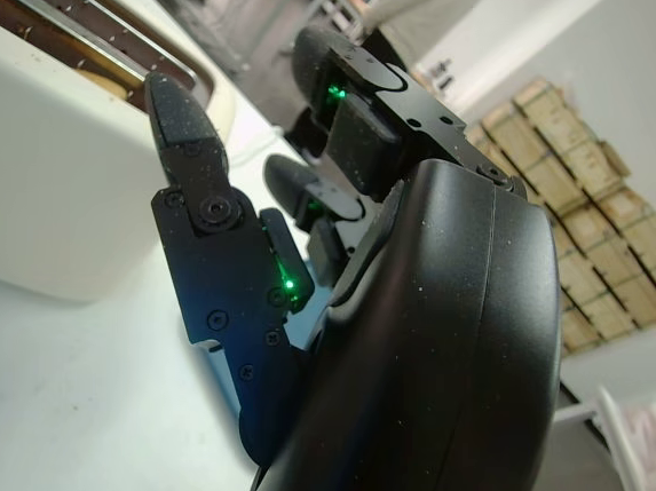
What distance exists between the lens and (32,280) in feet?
0.685

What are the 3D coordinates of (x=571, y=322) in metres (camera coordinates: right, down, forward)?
(1.873, 0.589, 2.710)

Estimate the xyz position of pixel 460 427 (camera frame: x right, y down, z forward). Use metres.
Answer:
(0.019, 0.026, 0.051)

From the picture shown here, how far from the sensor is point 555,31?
225.8 cm

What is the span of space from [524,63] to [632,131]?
32.19 inches

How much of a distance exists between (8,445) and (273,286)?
22.0 cm

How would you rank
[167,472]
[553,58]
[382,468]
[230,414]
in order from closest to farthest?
1. [382,468]
2. [167,472]
3. [230,414]
4. [553,58]

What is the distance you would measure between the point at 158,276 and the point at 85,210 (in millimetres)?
125

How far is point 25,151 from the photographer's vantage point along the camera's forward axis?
0.148 meters

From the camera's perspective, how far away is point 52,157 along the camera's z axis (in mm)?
151

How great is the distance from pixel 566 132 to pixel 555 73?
0.404m

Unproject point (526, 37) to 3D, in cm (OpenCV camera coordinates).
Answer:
(141.0, -148.5, 246.7)

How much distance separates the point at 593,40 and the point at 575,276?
1581mm

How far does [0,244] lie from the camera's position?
0.185m

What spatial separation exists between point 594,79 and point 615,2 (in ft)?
1.466

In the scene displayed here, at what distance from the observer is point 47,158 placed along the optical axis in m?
0.151

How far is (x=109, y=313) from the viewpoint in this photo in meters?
0.250

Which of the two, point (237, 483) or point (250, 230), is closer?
point (250, 230)

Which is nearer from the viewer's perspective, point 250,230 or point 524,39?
point 250,230

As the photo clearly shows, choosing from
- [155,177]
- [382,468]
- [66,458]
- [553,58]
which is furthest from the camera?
[553,58]

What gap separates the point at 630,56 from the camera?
2.156 meters

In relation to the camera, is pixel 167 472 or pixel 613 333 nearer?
pixel 167 472

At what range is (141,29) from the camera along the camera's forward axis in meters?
0.213
